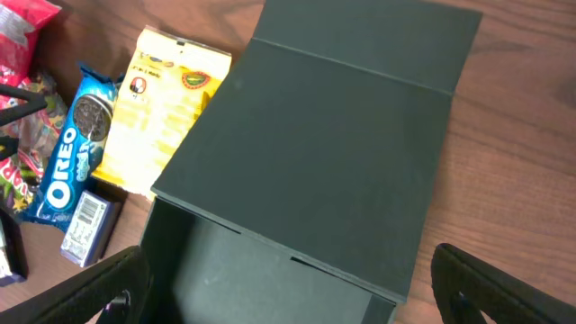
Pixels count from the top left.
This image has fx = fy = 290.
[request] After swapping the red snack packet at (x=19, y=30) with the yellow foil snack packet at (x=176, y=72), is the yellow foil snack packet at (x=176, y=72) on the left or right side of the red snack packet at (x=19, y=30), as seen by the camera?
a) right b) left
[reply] b
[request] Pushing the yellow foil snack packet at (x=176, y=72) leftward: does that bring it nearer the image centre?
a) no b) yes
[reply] a
